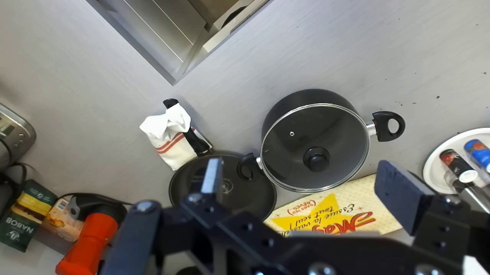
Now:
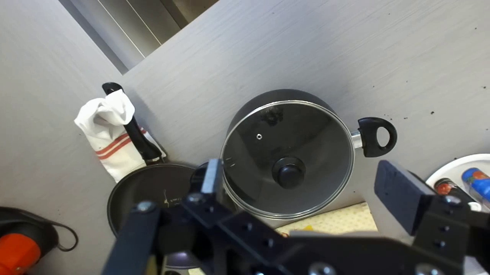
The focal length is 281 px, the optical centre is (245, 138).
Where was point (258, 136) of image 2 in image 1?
[291, 133]
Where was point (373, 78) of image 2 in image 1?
[386, 73]
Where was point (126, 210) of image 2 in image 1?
[182, 192]
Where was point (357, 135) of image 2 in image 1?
[372, 125]
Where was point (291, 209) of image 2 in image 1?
[317, 185]
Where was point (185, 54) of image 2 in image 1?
[223, 66]
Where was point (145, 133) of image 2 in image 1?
[194, 131]
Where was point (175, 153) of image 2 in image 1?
[219, 144]
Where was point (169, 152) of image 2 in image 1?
[213, 144]
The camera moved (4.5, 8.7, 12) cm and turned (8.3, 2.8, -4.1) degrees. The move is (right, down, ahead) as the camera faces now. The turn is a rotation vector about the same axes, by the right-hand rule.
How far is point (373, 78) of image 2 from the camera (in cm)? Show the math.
In image 1: (386, 73)
Lens distortion: small
Without the rotation = (386, 73) rotated by (-8.3, -2.8, 4.1) degrees = (369, 125)
Shift in y = 125 − 78 = 47 px
Pixels from centre = 125 − 138 = -13 px
Depth = (focal length × move down − pixels from centre × move ahead) ÷ shift = (281 × 8.7 − (-13) × 12) ÷ 47 = (2444.7 − (-156)) ÷ 47 = 2600.7 ÷ 47 = 55.3 cm
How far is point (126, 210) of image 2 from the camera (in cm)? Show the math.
In image 1: (182, 192)
Lens distortion: small
Without the rotation = (182, 192) rotated by (-8.3, -2.8, 4.1) degrees = (159, 231)
Shift in x = 159 − 126 = 33 px
Pixels from centre = 159 − 245 = -86 px
Depth = (focal length × move right − pixels from centre × move ahead) ÷ shift = (281 × 4.5 − (-86) × 12) ÷ 33 = (1264.5 − (-1032)) ÷ 33 = 2296.5 ÷ 33 = 69.6 cm
